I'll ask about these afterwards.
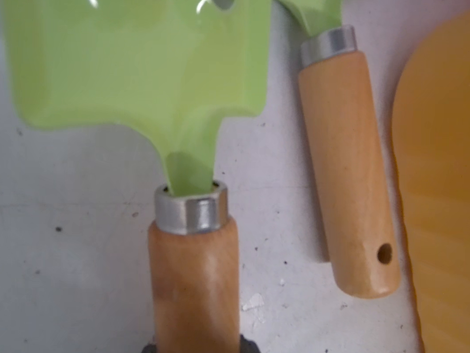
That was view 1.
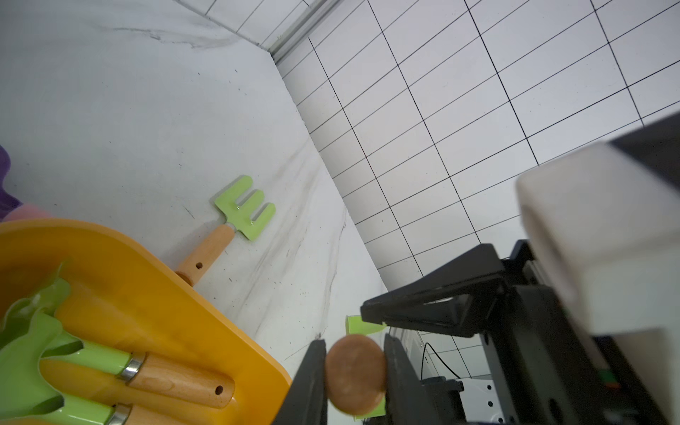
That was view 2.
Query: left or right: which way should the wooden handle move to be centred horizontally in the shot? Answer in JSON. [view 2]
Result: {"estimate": "right"}
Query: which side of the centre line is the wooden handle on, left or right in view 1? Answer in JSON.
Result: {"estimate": "right"}
